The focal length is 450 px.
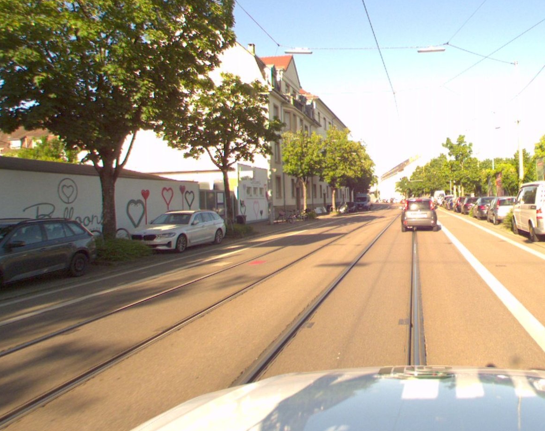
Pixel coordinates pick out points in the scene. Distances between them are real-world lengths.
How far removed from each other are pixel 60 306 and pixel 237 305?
339 centimetres

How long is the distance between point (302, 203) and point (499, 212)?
28.5 m

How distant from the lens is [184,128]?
872 inches

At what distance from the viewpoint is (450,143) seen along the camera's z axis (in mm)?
44679

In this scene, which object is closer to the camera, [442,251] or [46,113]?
[442,251]

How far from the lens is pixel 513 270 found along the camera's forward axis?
8479mm

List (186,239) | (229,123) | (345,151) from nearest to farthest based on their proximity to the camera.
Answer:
(186,239) < (229,123) < (345,151)

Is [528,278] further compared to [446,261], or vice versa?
[446,261]

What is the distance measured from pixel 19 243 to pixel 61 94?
14.0 feet

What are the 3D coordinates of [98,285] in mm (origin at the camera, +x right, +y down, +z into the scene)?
(-3461, 1453, 11311)

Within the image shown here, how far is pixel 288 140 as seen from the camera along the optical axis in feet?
127

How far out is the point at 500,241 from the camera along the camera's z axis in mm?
13863

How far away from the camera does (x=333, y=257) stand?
39.2ft

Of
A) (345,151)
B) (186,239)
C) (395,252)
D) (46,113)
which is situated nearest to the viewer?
(395,252)

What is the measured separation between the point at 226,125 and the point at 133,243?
25.0 feet

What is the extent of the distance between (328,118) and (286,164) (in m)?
28.9

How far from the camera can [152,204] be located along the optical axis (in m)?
23.4

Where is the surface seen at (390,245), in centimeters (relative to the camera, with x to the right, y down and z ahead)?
(383, 99, 1432)

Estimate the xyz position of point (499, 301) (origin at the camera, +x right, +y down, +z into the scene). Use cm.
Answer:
(323, 126, 599)

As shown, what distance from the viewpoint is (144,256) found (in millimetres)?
16237

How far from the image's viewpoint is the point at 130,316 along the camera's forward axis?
738 cm

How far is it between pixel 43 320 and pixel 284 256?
6.58 meters

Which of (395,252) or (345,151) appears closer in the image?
(395,252)
